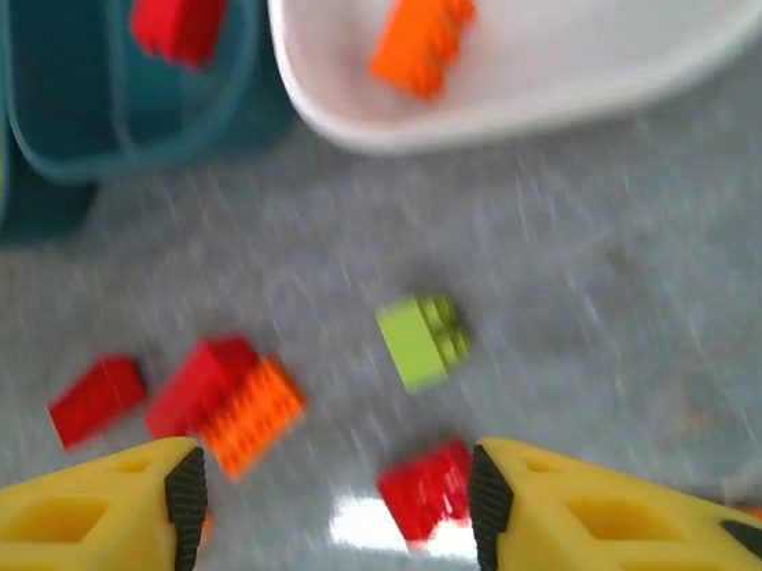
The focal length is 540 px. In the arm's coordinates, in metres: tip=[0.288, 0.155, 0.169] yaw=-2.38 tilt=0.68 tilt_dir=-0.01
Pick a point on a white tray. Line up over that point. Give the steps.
White tray: pixel (599, 24)
Going straight down, the gripper lands at: (517, 344)
Error right in the picture ≈ 0.032 m
Error up in the picture ≈ 0.127 m
Picture right, in the arm's axes = (cos(yaw), sin(yaw)) = (cos(-2.38), sin(-2.38)) = (-0.724, -0.690)
Picture up, in the arm's axes = (-sin(yaw), cos(yaw)) = (0.690, -0.724)
Move = error right × picture right + error up × picture up = 0.032 × (-0.724, -0.690) + 0.127 × (0.690, -0.724) = (0.064, -0.114) m
Goal = tip + move = (0.288, 0.155) + (0.064, -0.114) = (0.352, 0.041) m
Distance to move = √(0.064² + (-0.114)²) = 0.131 m
Lined up before the move (within 0.02 m)? 0.131 ≥ 0.02, so no
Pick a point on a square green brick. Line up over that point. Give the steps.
Square green brick: pixel (425, 336)
Going straight down, the gripper lands at: (517, 344)
Error right in the picture ≈ -0.029 m
Error up in the picture ≈ 0.006 m
Picture right, in the arm's axes = (cos(yaw), sin(yaw)) = (cos(-2.38), sin(-2.38)) = (-0.724, -0.690)
Picture up, in the arm's axes = (-sin(yaw), cos(yaw)) = (0.690, -0.724)
Move = error right × picture right + error up × picture up = -0.029 × (-0.724, -0.690) + 0.006 × (0.690, -0.724) = (0.025, 0.016) m
Goal = tip + move = (0.288, 0.155) + (0.025, 0.016) = (0.313, 0.171) m
Distance to move = √(0.025² + 0.016²) = 0.030 m
Lined up before the move (within 0.02 m)? 0.030 ≥ 0.02, so no
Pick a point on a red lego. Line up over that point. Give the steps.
Red lego: pixel (178, 15)
Going straight down, the gripper lands at: (517, 344)
Error right in the picture ≈ -0.155 m
Error up in the picture ≈ 0.159 m
Picture right, in the arm's axes = (cos(yaw), sin(yaw)) = (cos(-2.38), sin(-2.38)) = (-0.724, -0.690)
Picture up, in the arm's axes = (-sin(yaw), cos(yaw)) = (0.690, -0.724)
Move = error right × picture right + error up × picture up = -0.155 × (-0.724, -0.690) + 0.159 × (0.690, -0.724) = (0.222, -0.008) m
Goal = tip + move = (0.288, 0.155) + (0.222, -0.008) = (0.510, 0.147) m
Distance to move = √(0.222² + (-0.008)²) = 0.222 m
Lined up before the move (within 0.02 m)? 0.222 ≥ 0.02, so no
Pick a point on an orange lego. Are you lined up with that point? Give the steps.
Orange lego: pixel (433, 10)
Going straight down, the gripper lands at: (517, 344)
Error right in the picture ≈ -0.023 m
Error up in the picture ≈ 0.132 m
Picture right, in the arm's axes = (cos(yaw), sin(yaw)) = (cos(-2.38), sin(-2.38)) = (-0.724, -0.690)
Picture up, in the arm's axes = (-sin(yaw), cos(yaw)) = (0.690, -0.724)
Move = error right × picture right + error up × picture up = -0.023 × (-0.724, -0.690) + 0.132 × (0.690, -0.724) = (0.108, -0.080) m
Goal = tip + move = (0.288, 0.155) + (0.108, -0.080) = (0.396, 0.075) m
Distance to move = √(0.108² + (-0.080)²) = 0.134 m
Lined up (within 0.02 m)? 0.134 ≥ 0.02, so no
